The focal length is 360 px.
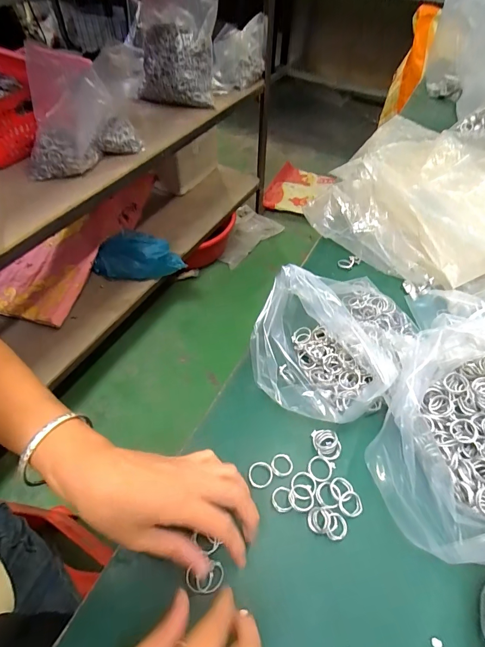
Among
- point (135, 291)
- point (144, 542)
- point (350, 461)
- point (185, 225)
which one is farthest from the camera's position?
point (185, 225)

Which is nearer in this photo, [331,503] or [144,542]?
[144,542]

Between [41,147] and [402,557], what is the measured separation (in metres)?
0.936

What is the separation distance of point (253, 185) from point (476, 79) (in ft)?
2.737

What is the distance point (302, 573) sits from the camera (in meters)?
0.291

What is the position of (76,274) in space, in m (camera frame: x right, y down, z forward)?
(-0.495, -0.145, 1.071)

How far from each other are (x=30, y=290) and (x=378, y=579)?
1148mm

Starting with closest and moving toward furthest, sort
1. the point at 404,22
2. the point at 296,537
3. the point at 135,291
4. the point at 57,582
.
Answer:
the point at 296,537
the point at 57,582
the point at 135,291
the point at 404,22

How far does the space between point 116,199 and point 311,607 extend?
47.22 inches

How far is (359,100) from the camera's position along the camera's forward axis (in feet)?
6.292

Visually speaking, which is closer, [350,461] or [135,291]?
[350,461]

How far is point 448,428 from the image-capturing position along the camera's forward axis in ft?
1.098

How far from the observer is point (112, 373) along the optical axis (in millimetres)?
1208

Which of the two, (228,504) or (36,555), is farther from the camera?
(36,555)

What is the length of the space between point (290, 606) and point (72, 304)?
0.974 metres

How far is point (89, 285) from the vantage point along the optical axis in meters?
1.111

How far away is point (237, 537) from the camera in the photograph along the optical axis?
0.848ft

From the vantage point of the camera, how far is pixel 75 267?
3.548 feet

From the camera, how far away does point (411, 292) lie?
18.60 inches

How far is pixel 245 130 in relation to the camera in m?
1.862

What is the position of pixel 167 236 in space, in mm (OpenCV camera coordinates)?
(-276, -322, 1328)

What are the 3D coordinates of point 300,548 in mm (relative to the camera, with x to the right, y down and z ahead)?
(48, 187, 299)

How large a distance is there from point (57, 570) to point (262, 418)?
292 millimetres
